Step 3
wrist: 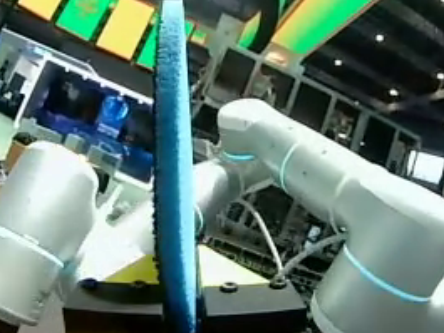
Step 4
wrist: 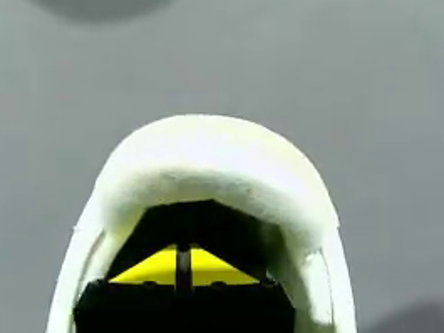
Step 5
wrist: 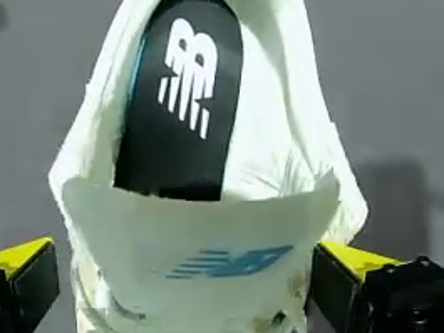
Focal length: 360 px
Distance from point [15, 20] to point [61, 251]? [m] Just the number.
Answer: 0.17
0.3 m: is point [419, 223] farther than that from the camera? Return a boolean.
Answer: false
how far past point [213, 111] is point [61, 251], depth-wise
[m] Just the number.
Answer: 0.03
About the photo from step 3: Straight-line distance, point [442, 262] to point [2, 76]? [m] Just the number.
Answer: 7.51
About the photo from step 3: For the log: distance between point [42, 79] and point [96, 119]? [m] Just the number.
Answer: 1.38
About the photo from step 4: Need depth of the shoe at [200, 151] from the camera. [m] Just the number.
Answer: 0.07
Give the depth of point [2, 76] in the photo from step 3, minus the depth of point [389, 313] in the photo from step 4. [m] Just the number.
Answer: 5.78
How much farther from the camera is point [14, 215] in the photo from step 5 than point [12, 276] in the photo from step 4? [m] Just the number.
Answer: 0.05
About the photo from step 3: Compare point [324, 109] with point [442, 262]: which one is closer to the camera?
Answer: point [442, 262]
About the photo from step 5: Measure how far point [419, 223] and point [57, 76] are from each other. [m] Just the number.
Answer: 0.27
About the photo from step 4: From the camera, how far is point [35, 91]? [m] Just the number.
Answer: 0.19
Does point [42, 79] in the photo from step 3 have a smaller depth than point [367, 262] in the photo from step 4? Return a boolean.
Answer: false
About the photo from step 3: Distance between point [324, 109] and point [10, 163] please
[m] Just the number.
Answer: 2.65
